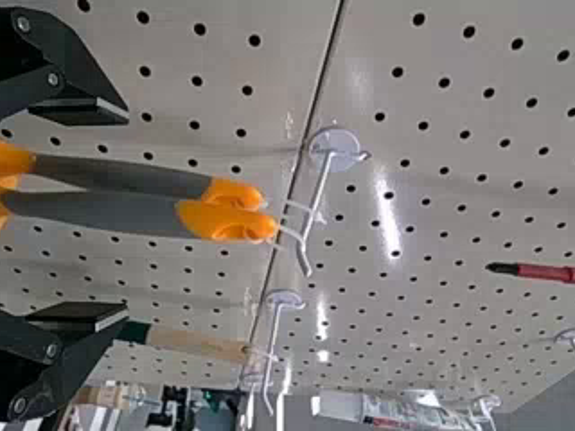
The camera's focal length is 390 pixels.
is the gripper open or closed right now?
it's open, with a wide gap between its two black fingers.
How far away does the surface at 570,228 sit from the point where this was shot, in cm? Round it. Format: JSON
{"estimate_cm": 30}
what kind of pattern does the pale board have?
it's covered in rows of small dark round holes.
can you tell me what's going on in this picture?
a black gripper is reaching toward a tool with orange and grey handles that hangs from a hook on a pale board, with other items around it.
